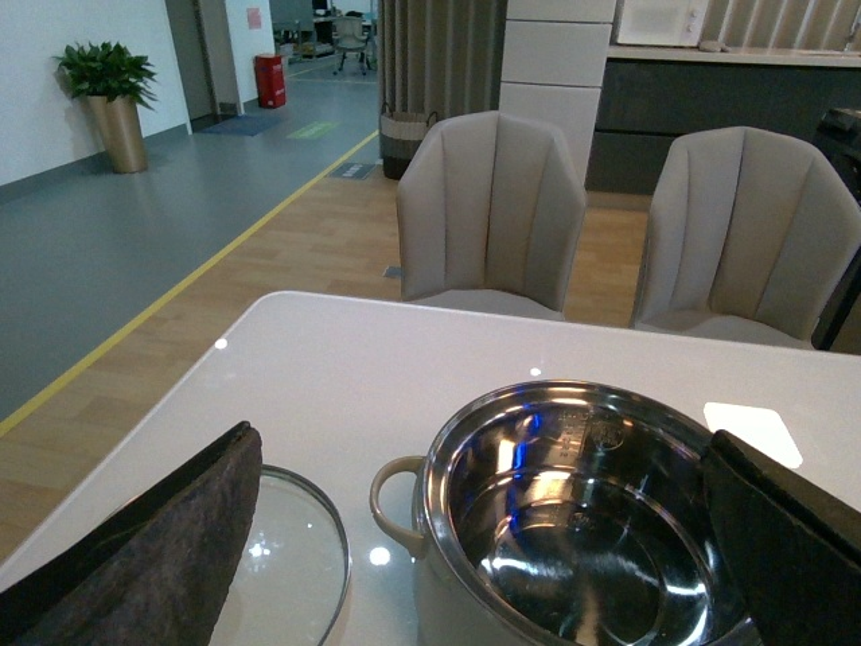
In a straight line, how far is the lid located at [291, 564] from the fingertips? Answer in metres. Around 0.425 metres.
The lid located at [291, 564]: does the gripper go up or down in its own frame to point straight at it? Down.
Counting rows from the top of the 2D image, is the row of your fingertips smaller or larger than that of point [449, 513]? Smaller.
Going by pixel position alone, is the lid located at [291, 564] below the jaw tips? Yes.
